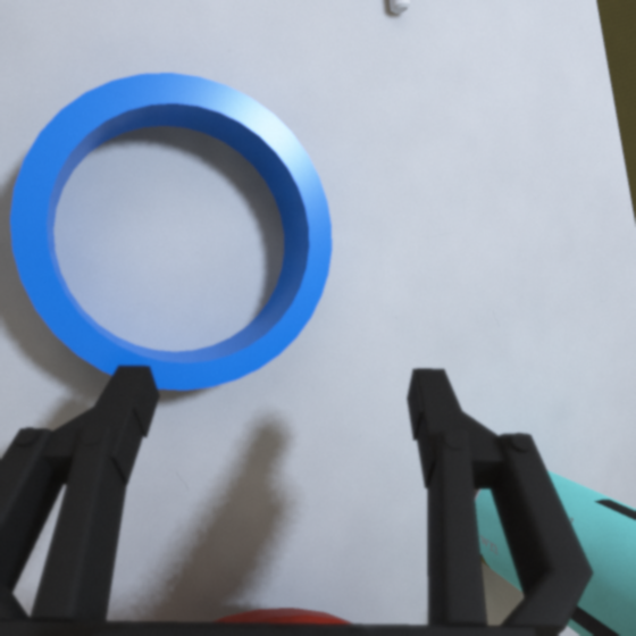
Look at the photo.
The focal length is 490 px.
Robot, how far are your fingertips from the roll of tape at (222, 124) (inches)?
Around 3.3 in, I'd say.
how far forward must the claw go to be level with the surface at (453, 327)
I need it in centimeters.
7.2 cm in the pointing direction.
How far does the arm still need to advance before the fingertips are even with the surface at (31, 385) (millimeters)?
11 mm in the pointing direction.
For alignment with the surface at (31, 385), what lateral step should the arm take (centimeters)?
About 8.0 cm to the left.
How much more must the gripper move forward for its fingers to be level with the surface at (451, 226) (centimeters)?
That'd be 9.8 cm.
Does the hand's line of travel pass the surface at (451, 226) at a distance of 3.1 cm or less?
no
